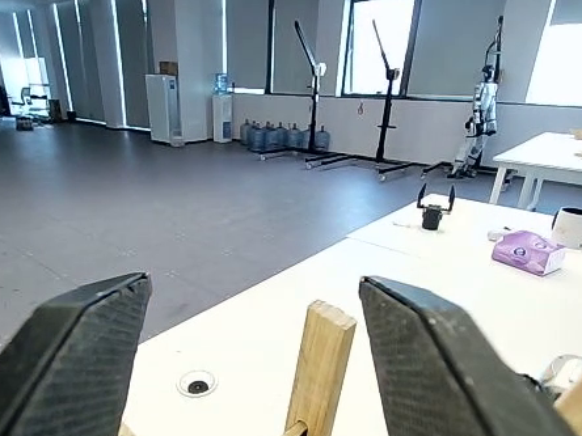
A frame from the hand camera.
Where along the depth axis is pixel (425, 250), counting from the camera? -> 0.955 m
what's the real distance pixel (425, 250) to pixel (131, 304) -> 0.939 m
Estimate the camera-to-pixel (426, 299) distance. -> 0.075 m
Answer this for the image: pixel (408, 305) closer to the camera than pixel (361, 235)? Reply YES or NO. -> YES
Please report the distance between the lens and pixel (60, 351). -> 0.059 m
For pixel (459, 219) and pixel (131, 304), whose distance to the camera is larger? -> Pixel (459, 219)
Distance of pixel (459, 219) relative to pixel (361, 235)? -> 0.345 m
